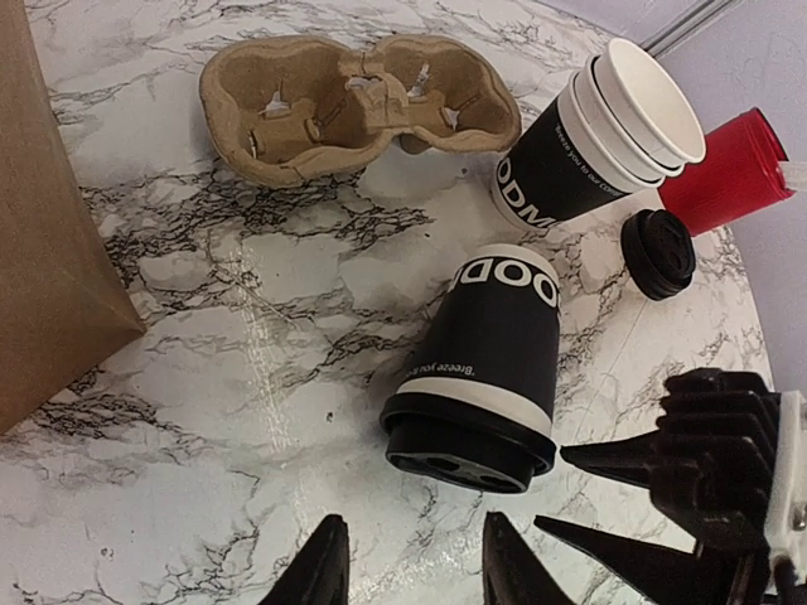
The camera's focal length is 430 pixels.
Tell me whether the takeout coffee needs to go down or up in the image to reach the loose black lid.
up

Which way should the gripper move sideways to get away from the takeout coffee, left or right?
left

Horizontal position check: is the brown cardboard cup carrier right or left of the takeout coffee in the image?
left

